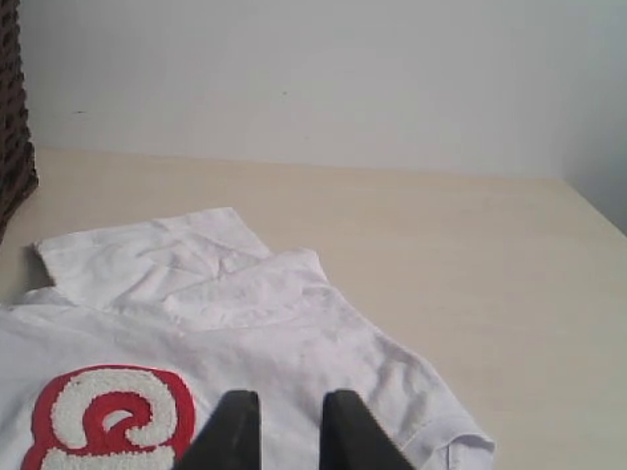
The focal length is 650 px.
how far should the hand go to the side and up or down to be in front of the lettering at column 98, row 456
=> left by 8.9 cm / down by 13.0 cm
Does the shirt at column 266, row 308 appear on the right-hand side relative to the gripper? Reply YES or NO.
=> NO
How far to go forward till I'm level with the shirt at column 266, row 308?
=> approximately 30.2 cm
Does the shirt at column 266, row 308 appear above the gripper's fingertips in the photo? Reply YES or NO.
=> YES
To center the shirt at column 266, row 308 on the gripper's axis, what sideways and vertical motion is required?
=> left by 1.2 cm / down by 11.7 cm
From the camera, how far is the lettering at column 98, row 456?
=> approximately 31.8 cm
